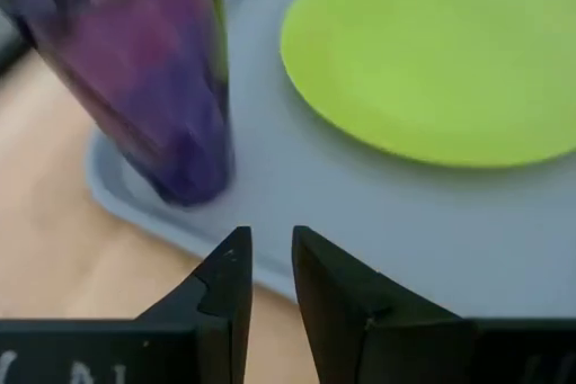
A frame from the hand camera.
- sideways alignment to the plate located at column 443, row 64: Right 0.148 metres.
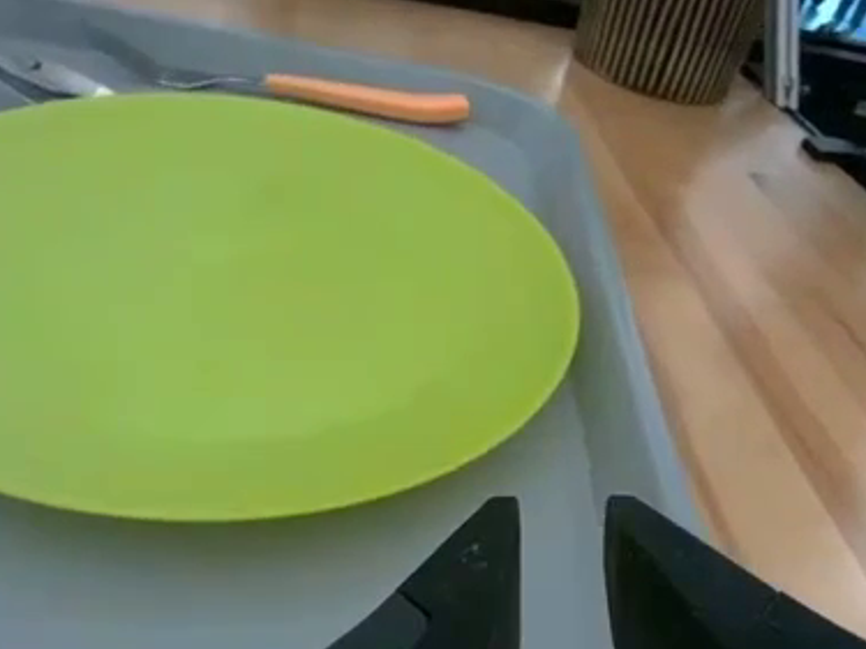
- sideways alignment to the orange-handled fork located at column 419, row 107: Left 0.050 metres.
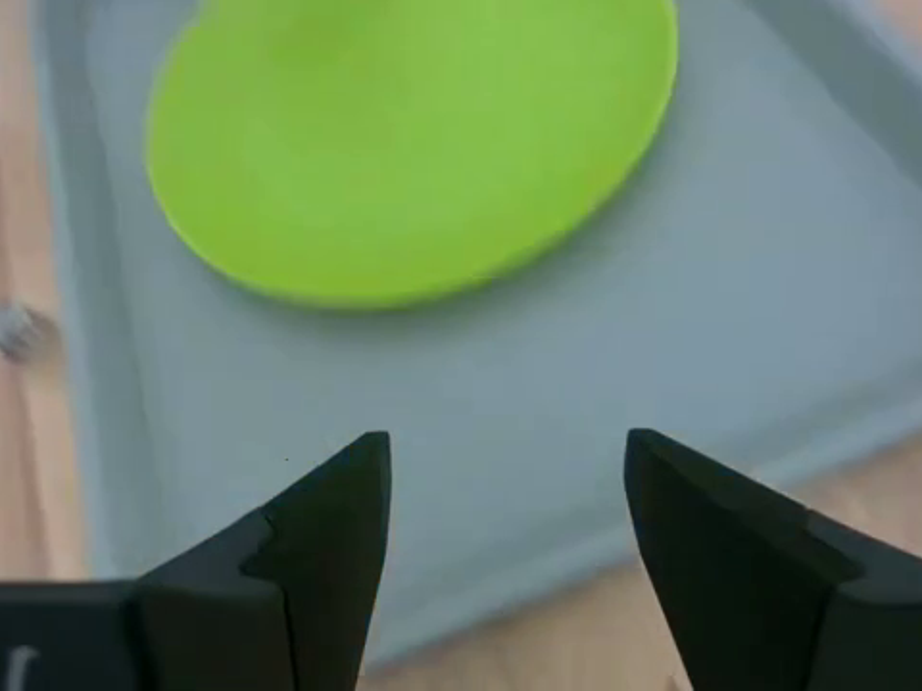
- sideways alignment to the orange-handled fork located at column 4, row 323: Left 0.221 metres.
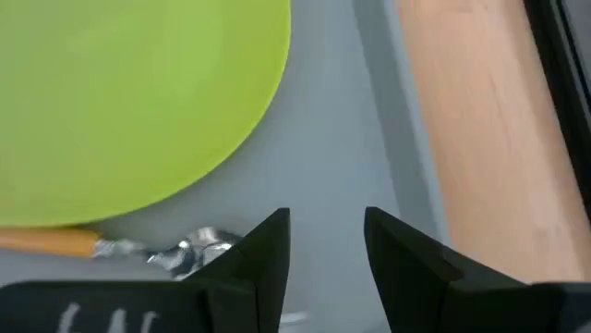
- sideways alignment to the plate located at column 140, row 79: Left 0.099 metres.
